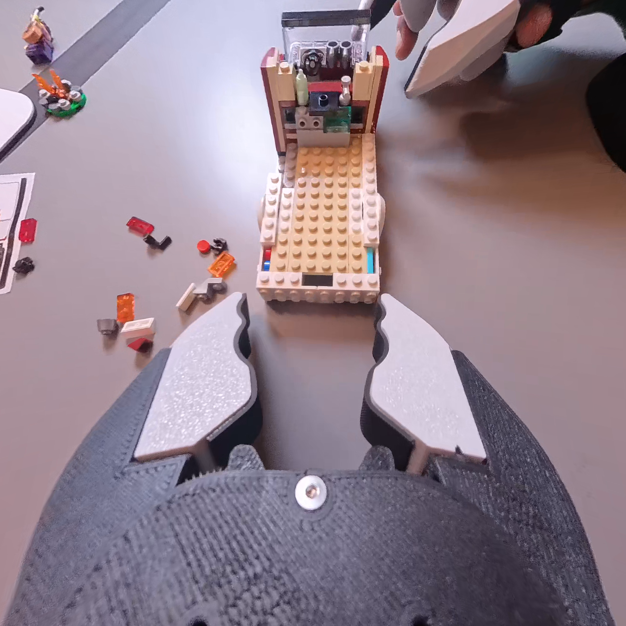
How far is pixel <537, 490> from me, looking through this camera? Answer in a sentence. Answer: In this image, the depth of pixel <537, 490> is roughly 54 millimeters.
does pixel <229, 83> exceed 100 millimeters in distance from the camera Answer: Yes
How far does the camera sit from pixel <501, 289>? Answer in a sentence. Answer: The distance from the camera to pixel <501, 289> comes out to 152 millimeters.
